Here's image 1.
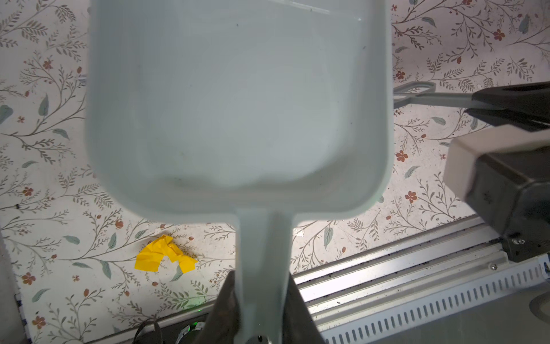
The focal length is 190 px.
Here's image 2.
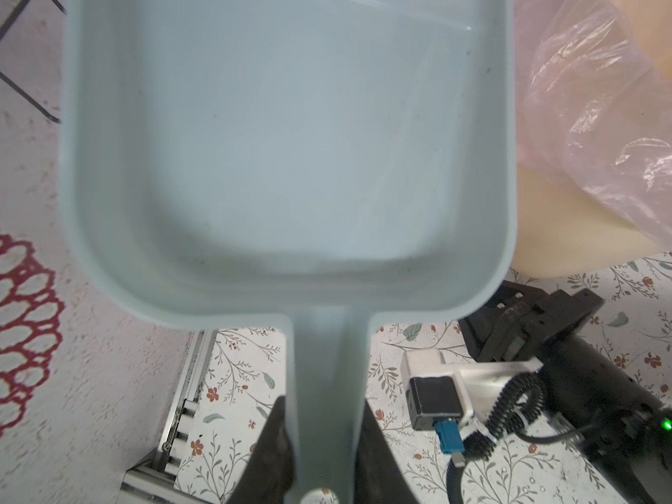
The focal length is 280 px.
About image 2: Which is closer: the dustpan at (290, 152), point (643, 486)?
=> The closer one is the dustpan at (290, 152).
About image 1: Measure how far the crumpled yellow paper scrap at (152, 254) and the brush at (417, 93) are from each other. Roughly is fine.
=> Somewhere around 19 inches.
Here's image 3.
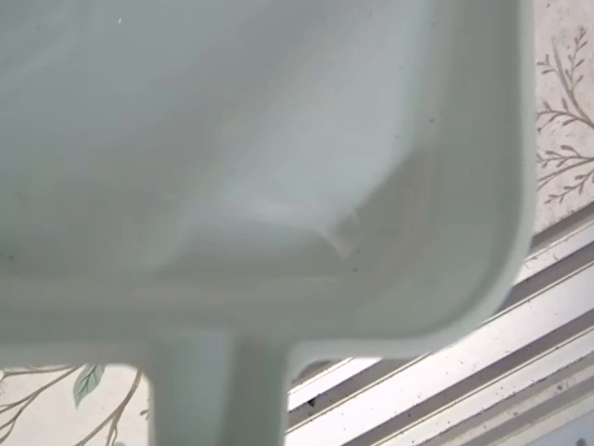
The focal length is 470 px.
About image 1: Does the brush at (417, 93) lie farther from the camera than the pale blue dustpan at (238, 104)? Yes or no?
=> yes
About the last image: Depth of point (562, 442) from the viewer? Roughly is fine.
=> Maybe 10 inches.
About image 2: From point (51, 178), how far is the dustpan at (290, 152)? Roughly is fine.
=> They're about 11 inches apart.
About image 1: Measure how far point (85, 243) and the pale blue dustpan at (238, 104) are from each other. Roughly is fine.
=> Close to 14 inches.
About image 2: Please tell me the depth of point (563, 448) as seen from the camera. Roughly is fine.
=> That's 14 inches.
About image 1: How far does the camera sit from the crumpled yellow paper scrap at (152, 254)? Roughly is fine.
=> Around 11 inches.
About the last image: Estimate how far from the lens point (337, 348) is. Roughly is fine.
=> It's roughly 3 inches from the lens.
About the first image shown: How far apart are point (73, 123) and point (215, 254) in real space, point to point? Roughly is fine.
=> It's about 11 inches.
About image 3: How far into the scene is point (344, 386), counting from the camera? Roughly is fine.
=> Looks like 8 inches.
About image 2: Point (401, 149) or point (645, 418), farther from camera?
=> Point (645, 418) is deeper.
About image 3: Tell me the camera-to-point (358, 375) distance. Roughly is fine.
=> Roughly 8 inches from the viewpoint.
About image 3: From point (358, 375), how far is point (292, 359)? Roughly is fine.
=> It's about 6 inches.
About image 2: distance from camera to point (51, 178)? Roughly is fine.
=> Close to 9 inches.
